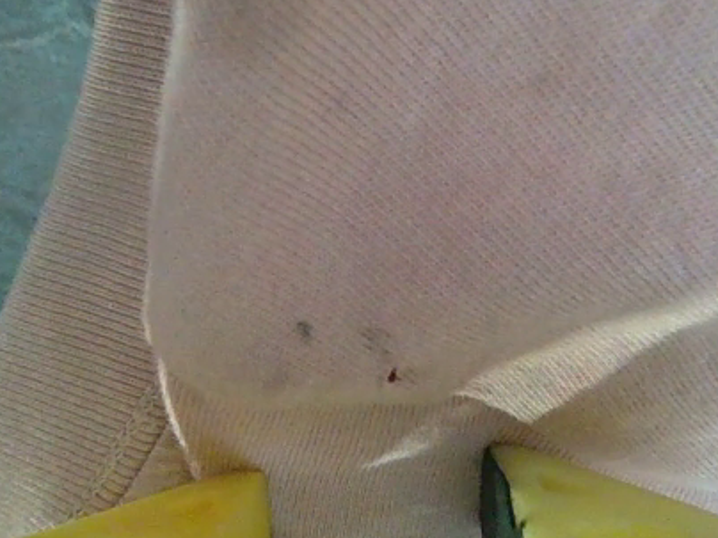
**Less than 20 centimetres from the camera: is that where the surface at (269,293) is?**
Yes

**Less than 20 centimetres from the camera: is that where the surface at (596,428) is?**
Yes

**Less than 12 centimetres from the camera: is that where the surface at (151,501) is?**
Yes

